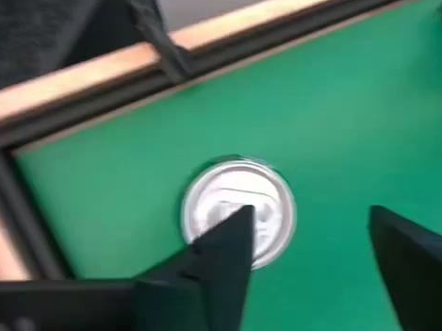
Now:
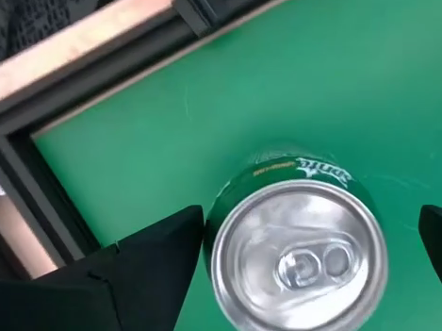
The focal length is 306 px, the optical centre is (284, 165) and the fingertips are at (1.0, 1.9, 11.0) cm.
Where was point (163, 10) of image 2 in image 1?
[149, 65]
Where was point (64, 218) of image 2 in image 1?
[38, 225]
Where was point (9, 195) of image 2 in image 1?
out of view
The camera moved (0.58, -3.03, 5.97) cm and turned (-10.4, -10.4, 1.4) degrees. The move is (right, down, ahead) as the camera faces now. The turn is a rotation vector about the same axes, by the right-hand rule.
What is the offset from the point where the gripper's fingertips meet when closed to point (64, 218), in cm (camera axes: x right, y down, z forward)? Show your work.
In image 1: (38, 225)
Lens distortion: small
Without the rotation = (38, 225) rotated by (10.4, 10.4, -1.4) degrees = (123, 170)
Disparity in x = 123 − 64 = 59 px
Pixels from centre = 123 − 284 = -161 px
Depth = (focal length × move right − pixels from centre × move ahead) / disparity = (306 × 0.58 − (-161) × 5.97) / 59 = (177.48 − (-961.17)) / 59 = 1138.65 / 59 = 19.3 cm
Right of the camera ≈ -14.1 cm
Down from the camera ≈ 3.3 cm
Offset = (right, down, depth) − fingertips = (-14.1, 3.3, 19.3) − (1.0, 1.9, 11.0) = (-15.1, 1.4, 8.3) cm
Between the fingers? no
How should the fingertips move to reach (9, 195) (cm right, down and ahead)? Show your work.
In image 1: out of view, so can't triangulate
Depth ≈ 18.8 cm
Right of the camera ≈ -17.1 cm
Down from the camera ≈ 1.9 cm
Offset = (right, down, depth) − fingertips = (-17.1, 1.9, 18.8) − (1.0, 1.9, 11.0) = (-18.1, 0.0, 7.8) cm
Between the fingers? no
